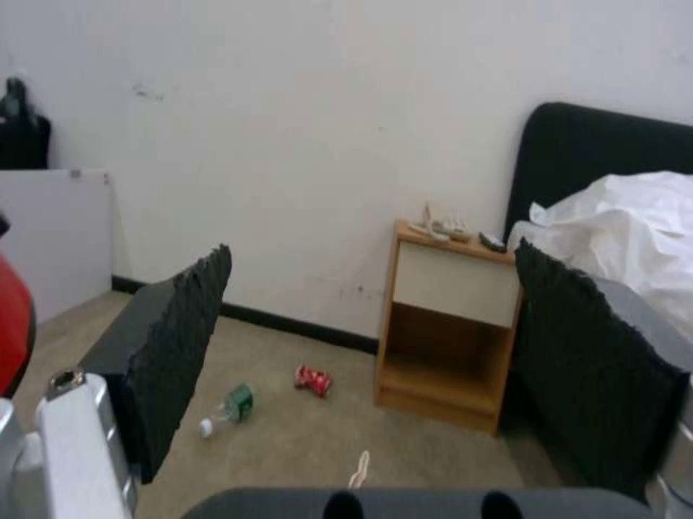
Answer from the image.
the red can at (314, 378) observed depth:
1.18m
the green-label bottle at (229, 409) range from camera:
0.96m
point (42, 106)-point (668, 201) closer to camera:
point (668, 201)
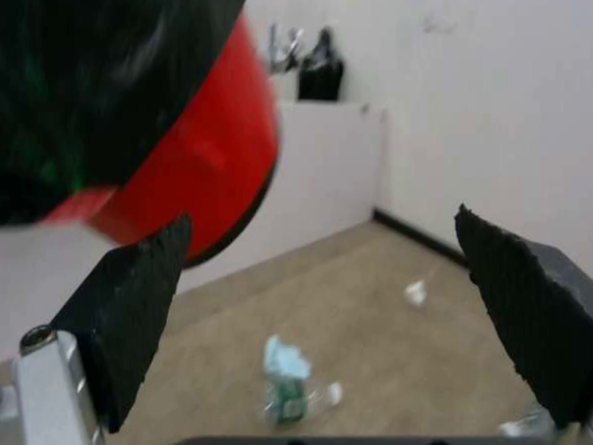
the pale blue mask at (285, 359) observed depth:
0.76m
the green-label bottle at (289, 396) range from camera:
0.62m
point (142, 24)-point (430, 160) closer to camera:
point (142, 24)
